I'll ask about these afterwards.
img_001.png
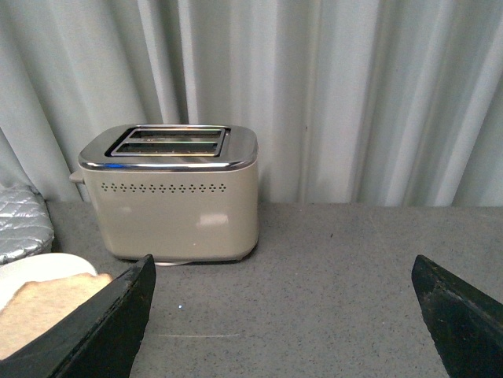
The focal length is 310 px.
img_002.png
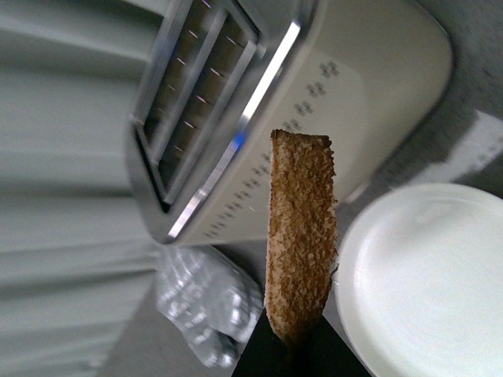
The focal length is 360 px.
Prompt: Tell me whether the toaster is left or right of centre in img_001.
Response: Left.

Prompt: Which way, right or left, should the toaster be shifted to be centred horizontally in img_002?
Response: Left.

